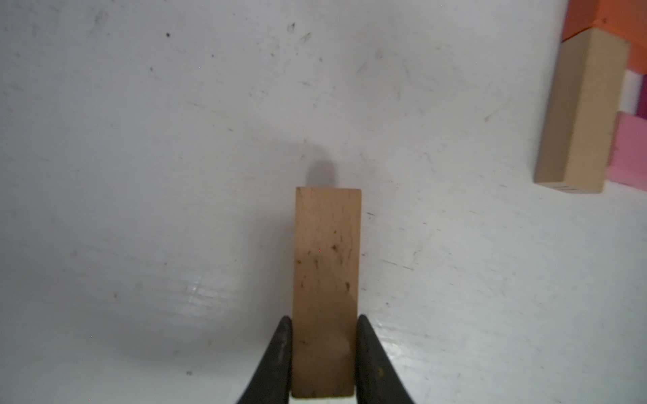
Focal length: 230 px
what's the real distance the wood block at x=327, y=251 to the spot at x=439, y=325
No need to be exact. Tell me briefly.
Around 3 in, point to point.
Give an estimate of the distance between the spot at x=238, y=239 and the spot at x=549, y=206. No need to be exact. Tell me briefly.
That's roughly 6 in.
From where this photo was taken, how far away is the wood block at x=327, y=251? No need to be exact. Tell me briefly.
The depth is 3 in.
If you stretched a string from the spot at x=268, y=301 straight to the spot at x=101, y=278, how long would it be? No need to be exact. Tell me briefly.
Roughly 3 in.
